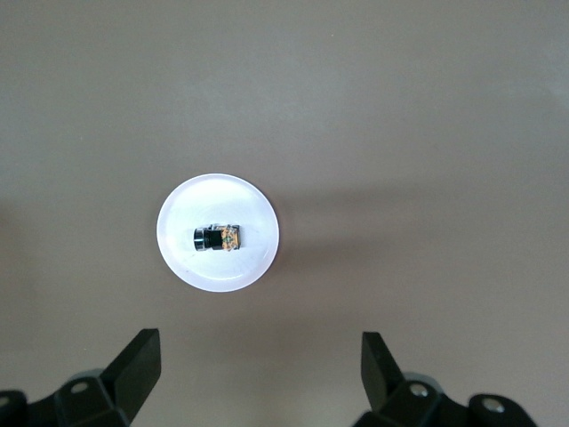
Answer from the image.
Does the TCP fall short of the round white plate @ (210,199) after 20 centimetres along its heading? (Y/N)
Y
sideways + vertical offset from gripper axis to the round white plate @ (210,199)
Left: 10.3 centimetres, then up: 4.0 centimetres
